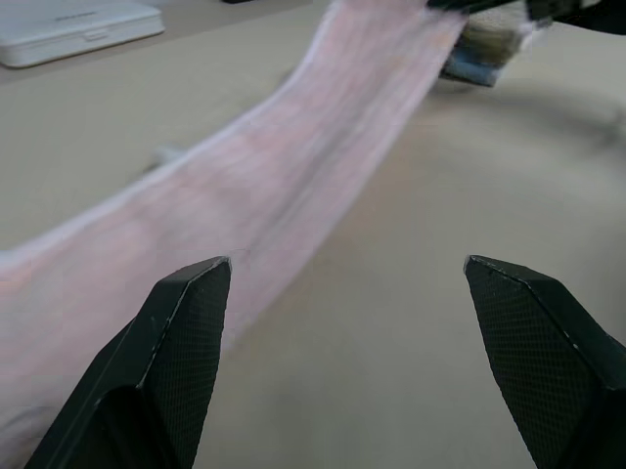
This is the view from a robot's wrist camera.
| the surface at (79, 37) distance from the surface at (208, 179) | 0.33 m |
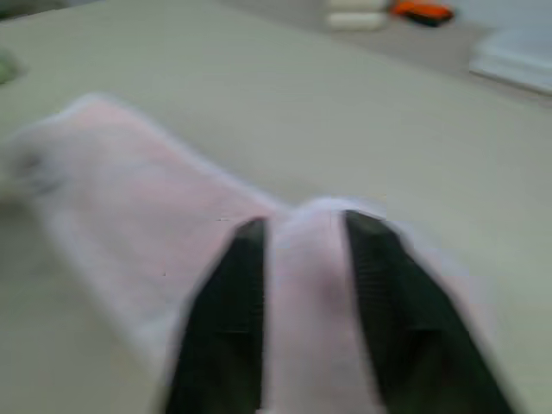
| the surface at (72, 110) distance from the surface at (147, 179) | 0.14 m |
